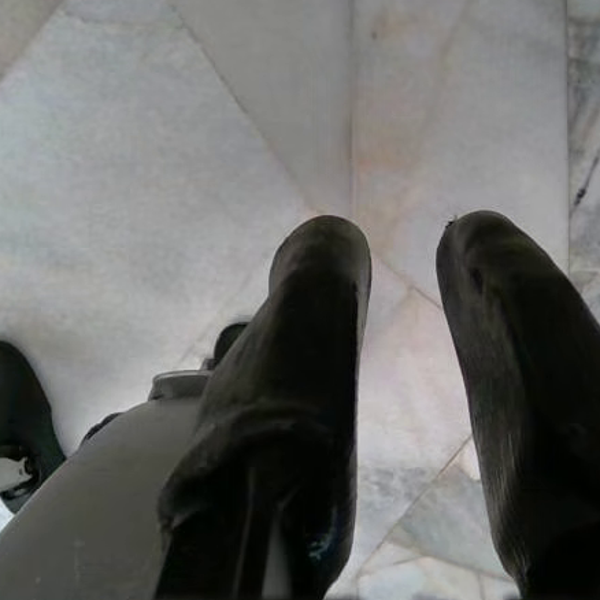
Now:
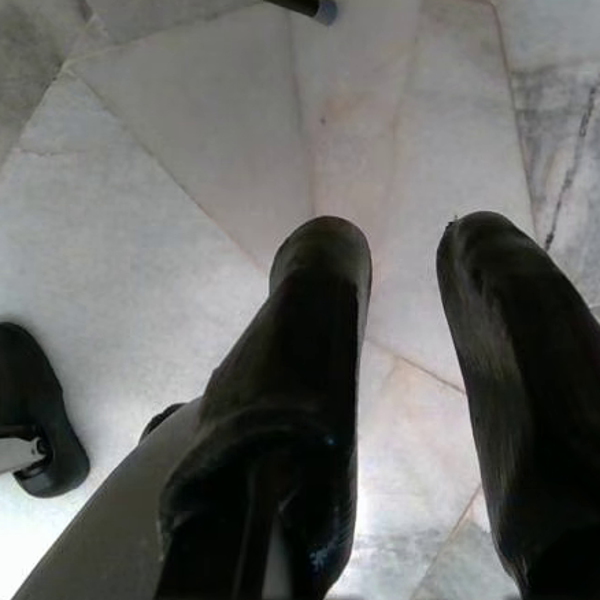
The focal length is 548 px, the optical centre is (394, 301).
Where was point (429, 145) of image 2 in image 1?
[476, 78]
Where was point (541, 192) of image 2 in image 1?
[580, 145]
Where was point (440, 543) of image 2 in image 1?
[425, 483]
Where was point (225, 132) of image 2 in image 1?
[274, 29]
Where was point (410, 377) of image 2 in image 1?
[420, 309]
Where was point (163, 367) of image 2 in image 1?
[174, 257]
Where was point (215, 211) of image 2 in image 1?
[251, 108]
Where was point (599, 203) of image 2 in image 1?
out of view
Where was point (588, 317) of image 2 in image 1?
on the gripper
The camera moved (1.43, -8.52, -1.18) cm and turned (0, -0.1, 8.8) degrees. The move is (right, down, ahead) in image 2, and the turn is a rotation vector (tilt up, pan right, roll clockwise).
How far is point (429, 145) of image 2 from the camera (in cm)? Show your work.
Same point in image 1: (476, 78)
Lens distortion: small
With the camera's turn undone = (476, 78) rotated by (0, 0.1, -8.8) degrees = (442, 68)
Disparity in y = 68 − 145 = -77 px
Pixels from centre = 68 − 301 = -233 px
Depth = (focal length × move down − pixels from centre × move ahead) ÷ disparity = (548 × (-8.52) − (-233) × (-1.18)) ÷ (-77) = (-4668.96 − 274.94) ÷ (-77) = -4943.9 ÷ (-77) = 64.2 cm
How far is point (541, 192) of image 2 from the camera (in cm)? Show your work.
Same point in image 1: (580, 145)
Lens distortion: small
With the camera's turn undone = (580, 145) rotated by (0, 0.1, -8.8) degrees = (555, 118)
Disparity in y = 118 − 192 = -74 px
Pixels from centre = 118 − 301 = -183 px
Depth = (focal length × move down − pixels from centre × move ahead) ÷ disparity = (548 × (-8.52) − (-183) × (-1.18)) ÷ (-74) = (-4668.96 − 215.94) ÷ (-74) = -4884.9 ÷ (-74) = 66.0 cm
